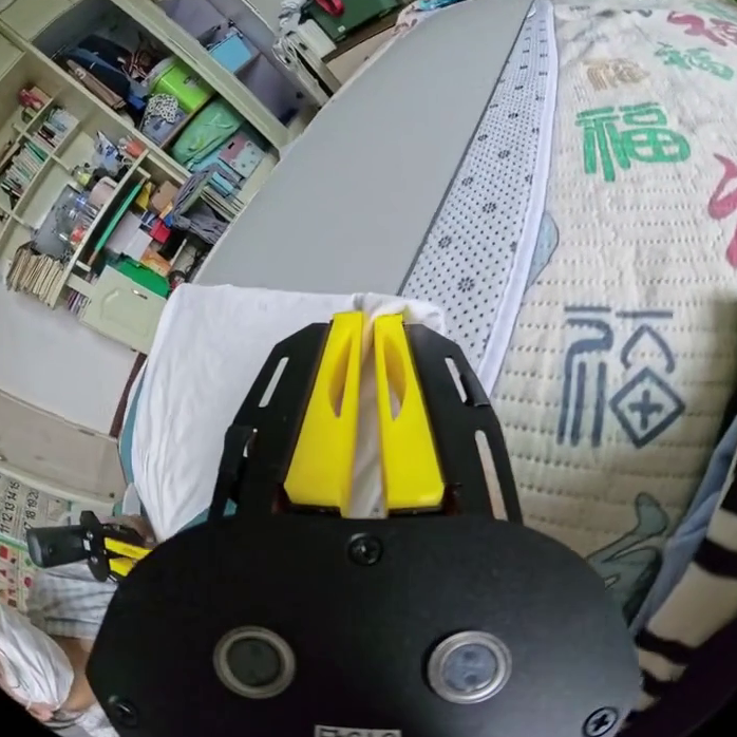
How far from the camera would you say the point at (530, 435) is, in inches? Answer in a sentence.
In this image, the depth of the point at (530, 435) is roughly 6.2 inches.

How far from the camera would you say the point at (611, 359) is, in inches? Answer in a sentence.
In this image, the depth of the point at (611, 359) is roughly 5.4 inches.

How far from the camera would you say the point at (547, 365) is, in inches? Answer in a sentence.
In this image, the depth of the point at (547, 365) is roughly 6.4 inches.

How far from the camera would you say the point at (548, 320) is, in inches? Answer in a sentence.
In this image, the depth of the point at (548, 320) is roughly 6.6 inches.

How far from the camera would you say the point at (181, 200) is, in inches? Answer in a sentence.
In this image, the depth of the point at (181, 200) is roughly 54.1 inches.

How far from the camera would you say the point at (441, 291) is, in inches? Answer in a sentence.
In this image, the depth of the point at (441, 291) is roughly 8.4 inches.

